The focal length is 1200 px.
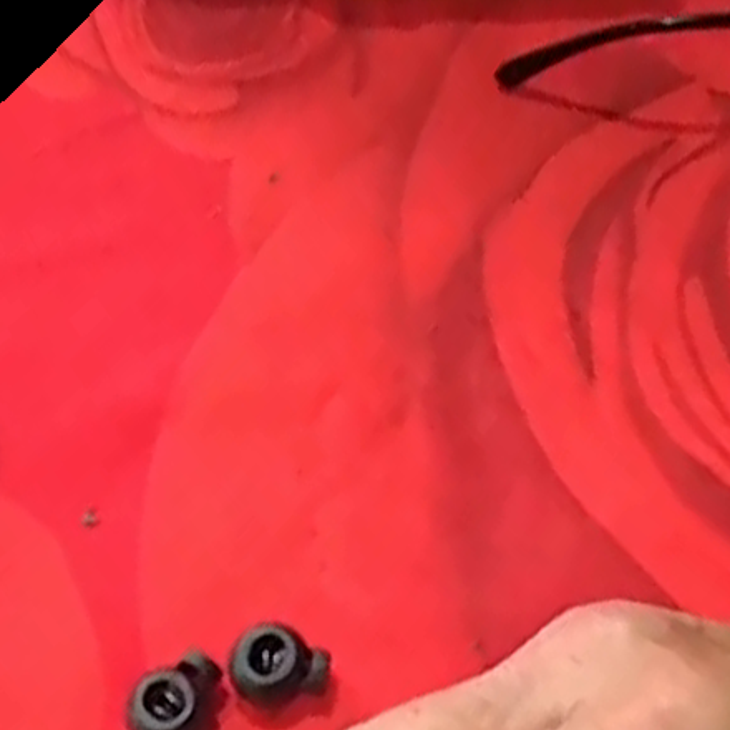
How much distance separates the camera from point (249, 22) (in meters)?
0.34

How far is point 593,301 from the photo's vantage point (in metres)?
0.29

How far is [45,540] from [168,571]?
0.090 feet

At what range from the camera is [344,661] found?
0.24 m

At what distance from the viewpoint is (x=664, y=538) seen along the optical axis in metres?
0.26

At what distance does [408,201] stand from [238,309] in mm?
52

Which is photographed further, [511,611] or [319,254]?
[319,254]

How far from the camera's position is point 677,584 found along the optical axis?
25.1cm

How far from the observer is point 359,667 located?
0.794ft

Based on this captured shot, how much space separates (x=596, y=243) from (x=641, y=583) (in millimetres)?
88

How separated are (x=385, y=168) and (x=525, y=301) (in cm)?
5.3

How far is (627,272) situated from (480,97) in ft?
0.22

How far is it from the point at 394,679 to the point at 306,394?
7.0 centimetres

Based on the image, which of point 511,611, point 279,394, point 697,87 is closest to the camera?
point 511,611

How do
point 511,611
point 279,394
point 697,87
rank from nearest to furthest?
1. point 511,611
2. point 279,394
3. point 697,87

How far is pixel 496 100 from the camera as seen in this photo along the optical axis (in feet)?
1.05

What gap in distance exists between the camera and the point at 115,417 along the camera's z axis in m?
0.27

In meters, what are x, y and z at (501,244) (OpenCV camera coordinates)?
(0.034, -0.030, 0.296)

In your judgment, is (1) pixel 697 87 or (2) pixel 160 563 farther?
(1) pixel 697 87

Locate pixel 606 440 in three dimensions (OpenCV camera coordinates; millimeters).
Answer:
(55, 17, 271)

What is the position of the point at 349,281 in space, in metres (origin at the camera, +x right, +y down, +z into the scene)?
(-0.004, -0.020, 0.293)

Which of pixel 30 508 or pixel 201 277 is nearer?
pixel 30 508

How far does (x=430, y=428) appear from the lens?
27.3cm
